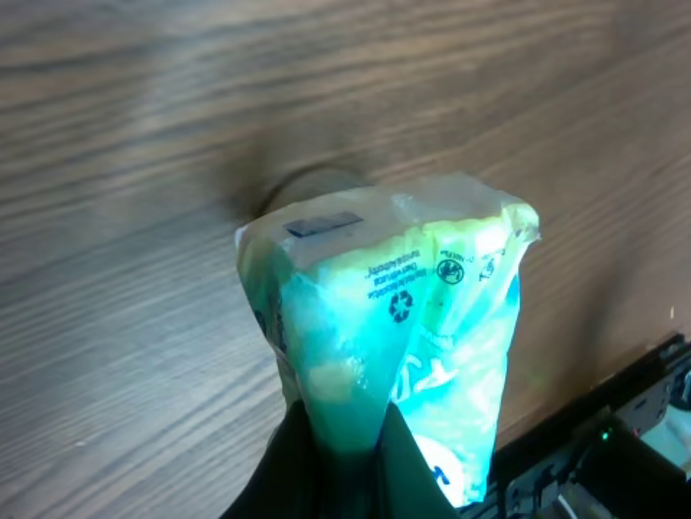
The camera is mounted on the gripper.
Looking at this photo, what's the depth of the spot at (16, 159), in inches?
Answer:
about 6.4 inches
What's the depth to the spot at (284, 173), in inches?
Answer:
about 8.3 inches
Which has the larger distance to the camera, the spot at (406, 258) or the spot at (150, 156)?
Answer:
the spot at (150, 156)
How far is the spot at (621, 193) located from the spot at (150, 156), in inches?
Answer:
about 12.3 inches
